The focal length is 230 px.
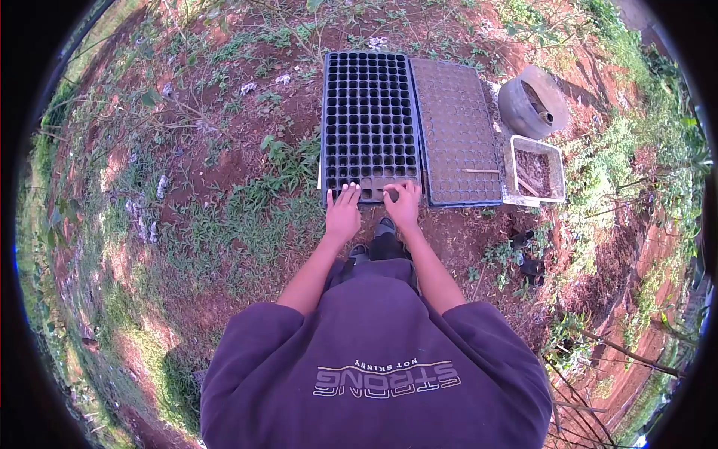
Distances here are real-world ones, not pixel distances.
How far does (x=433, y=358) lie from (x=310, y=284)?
261mm

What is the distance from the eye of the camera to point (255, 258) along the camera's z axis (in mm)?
1364

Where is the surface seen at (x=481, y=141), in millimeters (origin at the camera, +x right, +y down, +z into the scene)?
(373, -277, 650)

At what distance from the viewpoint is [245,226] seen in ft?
4.40

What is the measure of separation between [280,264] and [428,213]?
998 millimetres

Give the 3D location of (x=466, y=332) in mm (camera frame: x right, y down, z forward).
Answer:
(138, 150, 276)

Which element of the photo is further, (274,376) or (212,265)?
(212,265)

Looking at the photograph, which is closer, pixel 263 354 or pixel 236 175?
pixel 263 354

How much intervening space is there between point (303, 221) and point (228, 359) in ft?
4.00

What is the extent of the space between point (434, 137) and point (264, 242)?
1.19m

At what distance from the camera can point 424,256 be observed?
46.7 cm

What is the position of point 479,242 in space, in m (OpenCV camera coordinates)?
(0.745, 0.106, 1.401)

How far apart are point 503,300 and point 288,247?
1.53m

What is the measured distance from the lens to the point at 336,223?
1.734ft

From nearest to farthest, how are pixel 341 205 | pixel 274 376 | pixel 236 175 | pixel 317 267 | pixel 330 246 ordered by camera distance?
pixel 274 376 → pixel 317 267 → pixel 330 246 → pixel 341 205 → pixel 236 175

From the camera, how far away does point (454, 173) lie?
639 millimetres

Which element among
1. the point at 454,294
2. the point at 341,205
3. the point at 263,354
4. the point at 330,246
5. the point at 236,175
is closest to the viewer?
the point at 263,354

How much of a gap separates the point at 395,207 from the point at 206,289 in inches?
64.26

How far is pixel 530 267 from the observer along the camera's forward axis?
1266 mm

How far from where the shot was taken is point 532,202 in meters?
0.71

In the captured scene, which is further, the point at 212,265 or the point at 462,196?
the point at 212,265

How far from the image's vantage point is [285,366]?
206 millimetres

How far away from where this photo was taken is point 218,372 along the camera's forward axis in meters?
0.18
